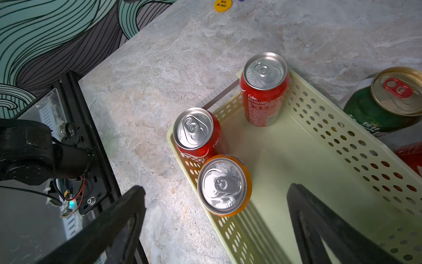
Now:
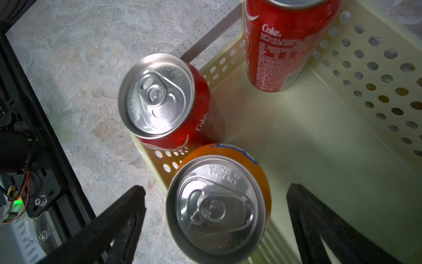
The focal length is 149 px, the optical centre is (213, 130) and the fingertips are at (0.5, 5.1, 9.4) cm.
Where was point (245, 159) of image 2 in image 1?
[238, 161]
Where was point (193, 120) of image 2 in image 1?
[211, 141]
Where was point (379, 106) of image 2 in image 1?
[327, 137]
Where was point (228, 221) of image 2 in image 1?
[228, 189]
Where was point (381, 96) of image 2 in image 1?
[326, 131]
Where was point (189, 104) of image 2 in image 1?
[210, 133]
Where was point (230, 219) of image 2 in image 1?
[230, 188]
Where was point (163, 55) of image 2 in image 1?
[197, 108]
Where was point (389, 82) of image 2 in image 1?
[327, 123]
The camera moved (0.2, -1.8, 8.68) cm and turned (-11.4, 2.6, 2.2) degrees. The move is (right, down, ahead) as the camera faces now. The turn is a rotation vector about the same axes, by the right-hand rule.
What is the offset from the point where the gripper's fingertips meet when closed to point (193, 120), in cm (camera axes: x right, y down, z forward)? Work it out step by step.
Match in image 1: (211, 141)
Lens distortion: small
With the camera's turn undone = (211, 141) rotated by (11.4, -2.6, -2.2) degrees = (204, 111)
Disparity in x = 204 - 193 = 11 px
Pixels from centre = 204 - 213 = -9 px
Depth = (focal length * move right - pixels from centre * move ahead) / disparity = (149 * 0.2 - (-9) * 8.68) / 11 = (29.8 - (-78.12)) / 11 = 107.92 / 11 = 9.8 cm
Right of the camera = (x - centre x) * depth / focal length = (193 - 213) * 9.8 / 149 = -1.3 cm
Down from the camera = (y - centre y) * depth / focal length = (120 - 130) * 9.8 / 149 = -0.7 cm
From the fingertips = (right, down, depth) - fingertips = (-1.3, -0.7, 9.8) - (0.5, 5.1, 9.4) = (-1.8, -5.8, 0.4) cm
Is that point where the fingertips would close? no
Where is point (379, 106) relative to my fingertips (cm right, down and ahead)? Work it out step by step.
Match in image 1: (327, 137)
Lens distortion: small
With the camera's turn undone = (327, 137) rotated by (11.4, -2.6, -2.2) degrees = (318, 103)
Disparity in x = 318 - 379 = -61 px
Pixels from centre = 318 - 213 = 105 px
Depth = (focal length * move right - pixels from centre * move ahead) / disparity = (149 * 0.2 - 105 * 8.68) / (-61) = (29.8 - 911.4) / (-61) = -881.6 / (-61) = 14.5 cm
Right of the camera = (x - centre x) * depth / focal length = (379 - 213) * 14.5 / 149 = 16.2 cm
Down from the camera = (y - centre y) * depth / focal length = (106 - 130) * 14.5 / 149 = -2.3 cm
From the fingertips = (right, down, depth) - fingertips = (16.2, -2.3, 14.5) - (0.5, 5.1, 9.4) = (15.7, -7.4, 5.1) cm
Is that point where the fingertips would close? no
